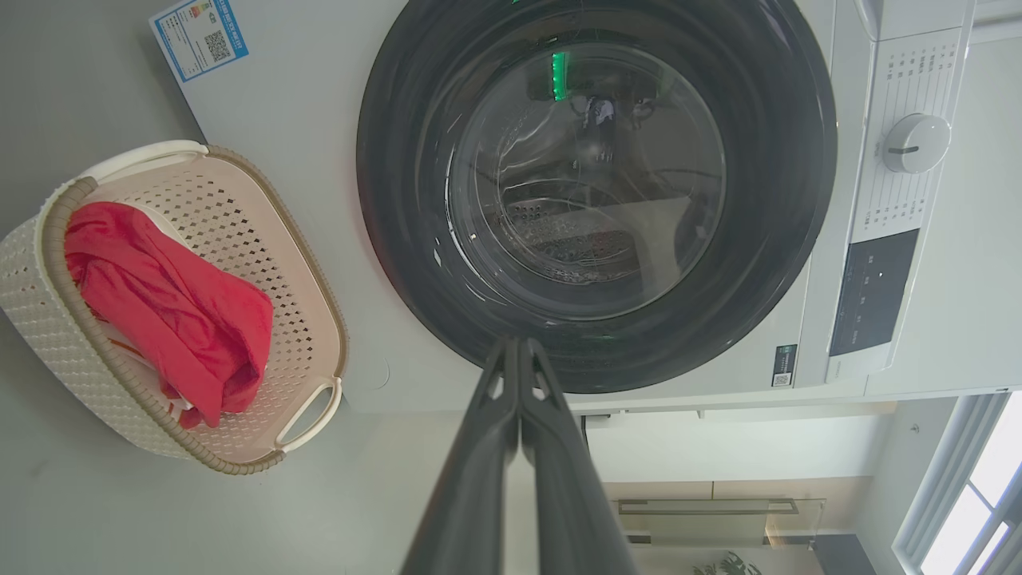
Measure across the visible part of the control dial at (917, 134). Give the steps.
True size ≈ 5.8 cm
Opposite edges: (910, 174), (922, 113)
Apparent size = sqrt((922 - 910)^2 + (174 - 113)^2) = 62 px
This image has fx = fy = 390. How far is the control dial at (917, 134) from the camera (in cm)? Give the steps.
Distance from the camera = focal length * true size / apparent size = 390 * 5.8 / 62 = 36.5 cm
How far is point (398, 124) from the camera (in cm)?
41.0
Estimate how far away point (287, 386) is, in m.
0.467
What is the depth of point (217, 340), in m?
0.382
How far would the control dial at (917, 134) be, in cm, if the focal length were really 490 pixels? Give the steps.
Distance from the camera = focal length * true size / apparent size = 490 * 5.8 / 62 = 45.8 cm
